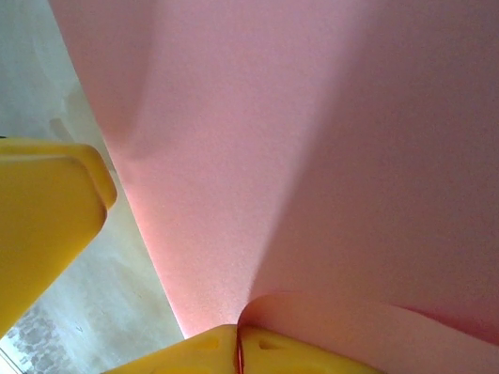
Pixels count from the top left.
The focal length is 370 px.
Find: distance between gripper tips and the pink sheet at column 325, row 140. (Unit: cm) No need to be exact. Answer in a sentence. Answer: The straight-line distance between the gripper tips and the pink sheet at column 325, row 140 is 6 centimetres.
